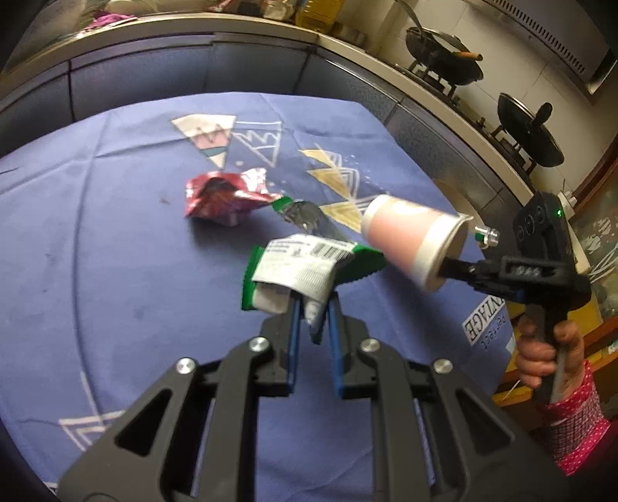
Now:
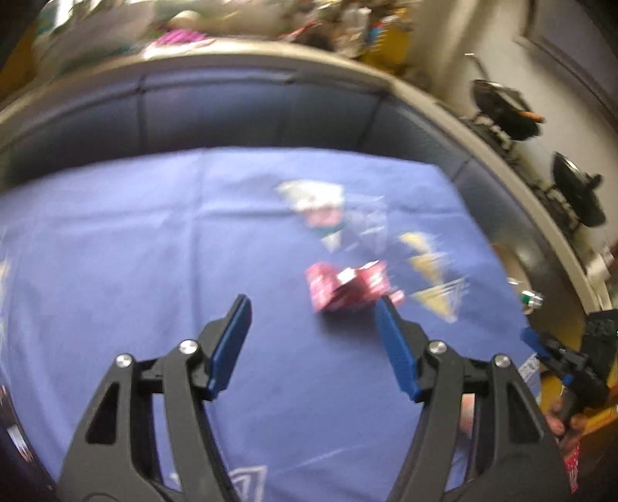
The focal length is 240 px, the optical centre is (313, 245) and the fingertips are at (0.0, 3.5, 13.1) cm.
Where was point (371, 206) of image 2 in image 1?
[266, 128]
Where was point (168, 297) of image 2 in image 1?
[59, 228]
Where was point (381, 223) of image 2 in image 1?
[276, 141]
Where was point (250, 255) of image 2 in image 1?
[136, 180]
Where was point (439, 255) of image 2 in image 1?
[347, 170]
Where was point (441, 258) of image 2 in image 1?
[350, 173]
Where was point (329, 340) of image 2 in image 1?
[201, 250]
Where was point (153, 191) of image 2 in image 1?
[66, 148]
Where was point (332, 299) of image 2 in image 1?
[199, 204]
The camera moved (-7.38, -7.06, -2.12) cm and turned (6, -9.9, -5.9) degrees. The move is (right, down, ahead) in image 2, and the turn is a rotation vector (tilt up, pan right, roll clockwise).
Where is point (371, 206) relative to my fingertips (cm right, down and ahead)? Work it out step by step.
Match in image 1: (266, 128)
Lens distortion: too large to triangulate
Estimated depth ≈ 32.4 cm
Right of the camera ≈ 8.1 cm
Down from the camera ≈ -5.4 cm
From the fingertips = (right, down, depth) − fingertips = (8.1, -5.4, 32.4) − (0.0, 3.5, 13.1) = (8.1, -8.9, 19.3) cm
Between the fingers? no
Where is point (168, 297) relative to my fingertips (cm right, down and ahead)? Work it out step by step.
Match in image 1: (59, 228)
Lens distortion: too large to triangulate
Estimated depth ≈ 18.5 cm
Right of the camera ≈ -13.1 cm
Down from the camera ≈ 4.7 cm
From the fingertips = (right, down, depth) − fingertips = (-13.1, 4.7, 18.5) − (0.0, 3.5, 13.1) = (-13.1, 1.2, 5.4) cm
Between the fingers? no
